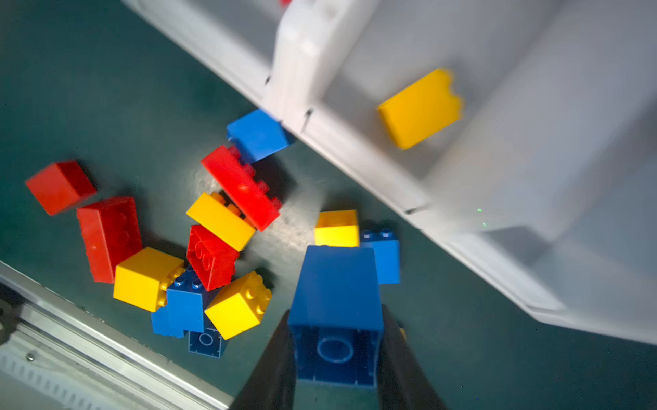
Q: Depth estimate for the surface at (195, 53), please.
A: 14.6 cm.
Q: So how far away from us is the surface at (227, 54) in this picture?
A: 13.6 cm.
Q: Estimate the true distance between the surface at (433, 105) and the surface at (276, 309).
A: 21.8 cm.
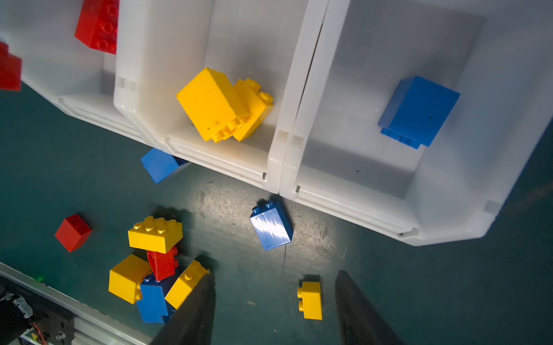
Q: Depth estimate for the surface at (209, 129), please.
A: 15.7 cm.
Q: So how far away from us is the surface at (281, 43) in this picture?
A: 19.1 cm.
Q: Estimate the true distance between the surface at (148, 51) and the surface at (281, 43).
A: 11.0 cm.
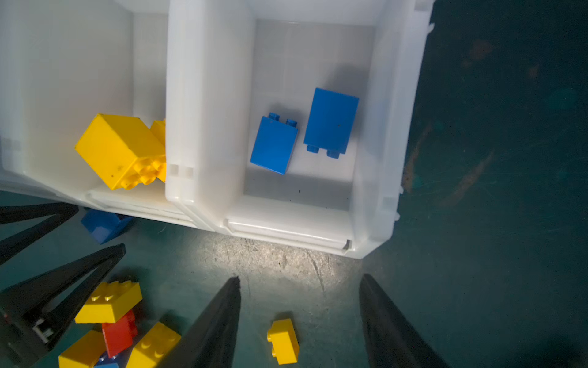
Q: Depth estimate for the surface at (452, 49), please.
A: 16.2 cm.
Q: So how far away from us is the surface at (455, 296) in this picture?
A: 18.7 cm.
Q: Estimate the true distance between the surface at (455, 296) and the surface at (338, 267).
A: 10.6 cm.
